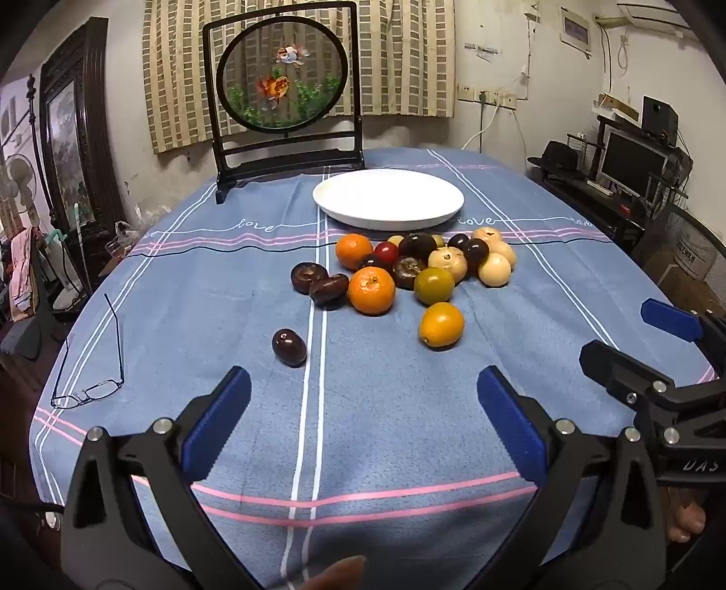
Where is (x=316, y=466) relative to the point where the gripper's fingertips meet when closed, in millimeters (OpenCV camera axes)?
(-31, 82, 24)

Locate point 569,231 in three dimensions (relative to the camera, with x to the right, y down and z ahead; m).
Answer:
(0.366, -0.101, 0.390)

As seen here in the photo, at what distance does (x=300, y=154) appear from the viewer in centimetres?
60.5

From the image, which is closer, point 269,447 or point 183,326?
point 269,447

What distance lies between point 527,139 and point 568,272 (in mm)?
1315

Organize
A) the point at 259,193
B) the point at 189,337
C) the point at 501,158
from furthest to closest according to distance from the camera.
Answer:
the point at 501,158 → the point at 259,193 → the point at 189,337

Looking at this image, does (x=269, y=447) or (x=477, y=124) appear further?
(x=477, y=124)

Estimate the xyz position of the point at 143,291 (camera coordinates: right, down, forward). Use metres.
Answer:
(-0.314, 0.004, 0.308)

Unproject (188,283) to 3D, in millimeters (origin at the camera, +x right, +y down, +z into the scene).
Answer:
(-233, -6, 320)

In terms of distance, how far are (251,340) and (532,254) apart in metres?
0.376

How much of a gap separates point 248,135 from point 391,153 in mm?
788

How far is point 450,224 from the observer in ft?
1.369

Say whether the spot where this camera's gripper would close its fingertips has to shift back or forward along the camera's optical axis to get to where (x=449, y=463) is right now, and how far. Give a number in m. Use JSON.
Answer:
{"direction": "forward", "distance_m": 0.023}

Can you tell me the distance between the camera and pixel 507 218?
42.6 cm

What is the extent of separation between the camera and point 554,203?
1.618 feet

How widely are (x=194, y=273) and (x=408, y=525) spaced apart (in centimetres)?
37.2

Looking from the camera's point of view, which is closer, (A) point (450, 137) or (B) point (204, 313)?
(B) point (204, 313)

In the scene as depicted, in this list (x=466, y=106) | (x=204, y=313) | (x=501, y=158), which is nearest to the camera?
(x=204, y=313)

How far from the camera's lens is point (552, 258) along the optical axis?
0.337 meters

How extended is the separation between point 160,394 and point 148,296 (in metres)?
0.173

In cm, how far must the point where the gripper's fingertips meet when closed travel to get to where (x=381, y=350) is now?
11.1

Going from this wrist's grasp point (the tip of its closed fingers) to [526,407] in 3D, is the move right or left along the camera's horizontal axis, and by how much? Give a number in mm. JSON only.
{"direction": "right", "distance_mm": 54}

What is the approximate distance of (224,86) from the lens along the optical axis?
0.455m

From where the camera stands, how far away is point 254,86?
476 millimetres

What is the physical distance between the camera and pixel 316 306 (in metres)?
0.286

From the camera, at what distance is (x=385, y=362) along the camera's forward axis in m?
0.227
